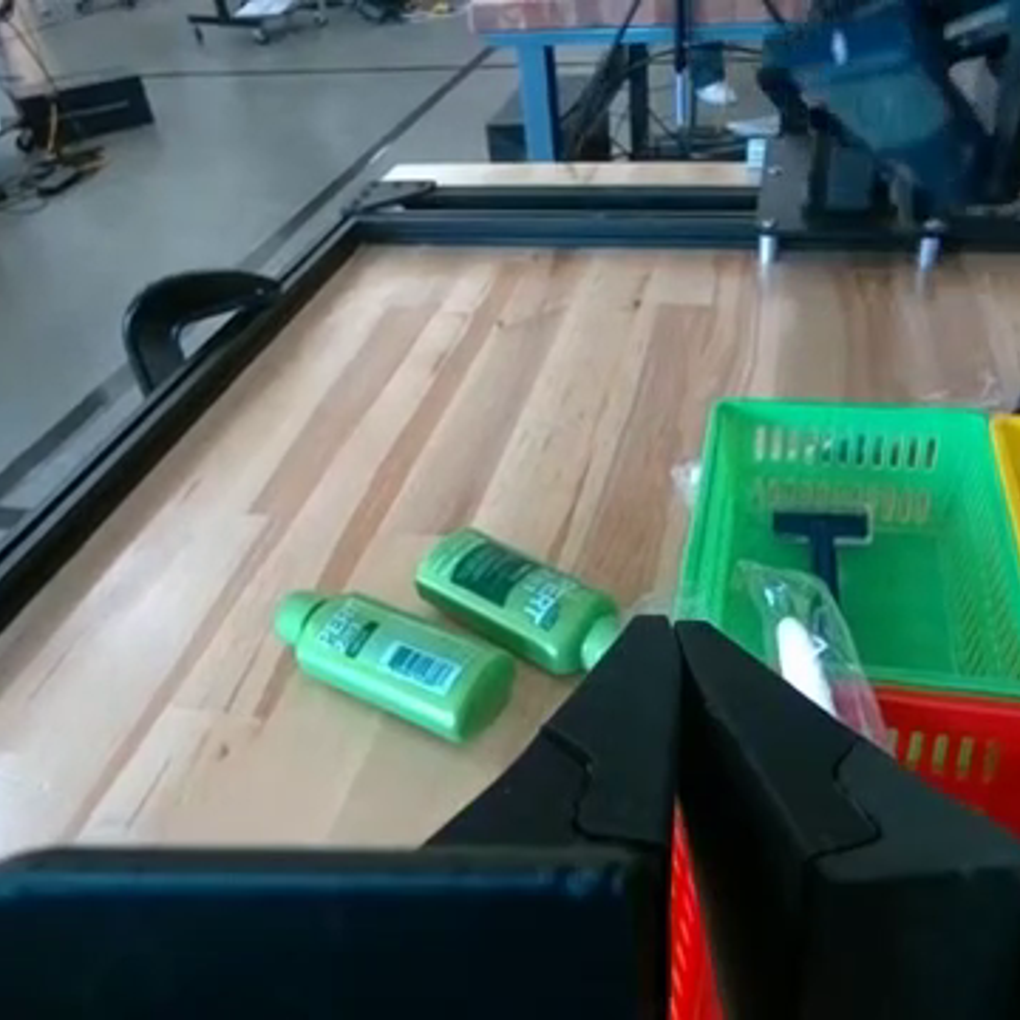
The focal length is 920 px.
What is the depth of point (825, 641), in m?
0.26
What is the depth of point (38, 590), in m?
0.42
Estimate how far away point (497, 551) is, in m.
0.38
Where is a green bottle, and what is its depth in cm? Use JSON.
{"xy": [375, 653], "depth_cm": 33.9}
